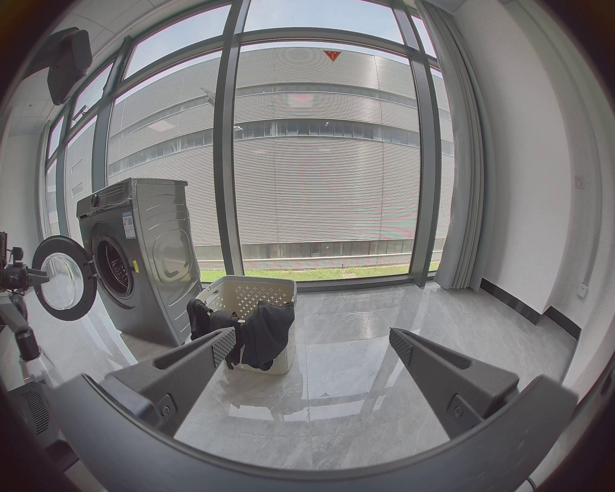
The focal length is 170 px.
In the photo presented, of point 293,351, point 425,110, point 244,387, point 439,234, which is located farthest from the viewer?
point 439,234

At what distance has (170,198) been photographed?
2.178 feet

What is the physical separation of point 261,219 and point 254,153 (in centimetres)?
46.0

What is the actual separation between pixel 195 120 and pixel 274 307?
1.37 meters

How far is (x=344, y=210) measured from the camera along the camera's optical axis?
1153 millimetres

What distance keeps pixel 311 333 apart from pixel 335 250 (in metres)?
0.62

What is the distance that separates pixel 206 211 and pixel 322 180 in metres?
0.84

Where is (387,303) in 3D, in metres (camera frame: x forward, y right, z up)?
(1.057, 0.546, -0.399)

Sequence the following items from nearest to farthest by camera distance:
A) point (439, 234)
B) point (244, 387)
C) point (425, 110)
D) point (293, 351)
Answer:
point (244, 387) → point (293, 351) → point (425, 110) → point (439, 234)

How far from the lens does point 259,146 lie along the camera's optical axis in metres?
0.99

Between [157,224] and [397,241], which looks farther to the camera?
[397,241]

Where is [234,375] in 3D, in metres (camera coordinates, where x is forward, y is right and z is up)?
(0.567, -0.319, -0.561)

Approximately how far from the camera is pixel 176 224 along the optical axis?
72.8 centimetres

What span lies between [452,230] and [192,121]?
207.9cm

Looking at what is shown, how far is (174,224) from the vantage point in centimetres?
70.8

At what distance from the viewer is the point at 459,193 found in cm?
90.2

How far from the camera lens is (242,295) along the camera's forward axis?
75.9 centimetres

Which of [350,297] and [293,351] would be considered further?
[350,297]

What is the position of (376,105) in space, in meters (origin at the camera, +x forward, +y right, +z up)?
(0.924, 0.493, 1.014)

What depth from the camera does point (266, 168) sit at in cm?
103.8

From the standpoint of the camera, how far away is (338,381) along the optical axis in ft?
1.83

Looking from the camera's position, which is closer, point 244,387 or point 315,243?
point 244,387

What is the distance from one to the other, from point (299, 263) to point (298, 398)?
2.905ft
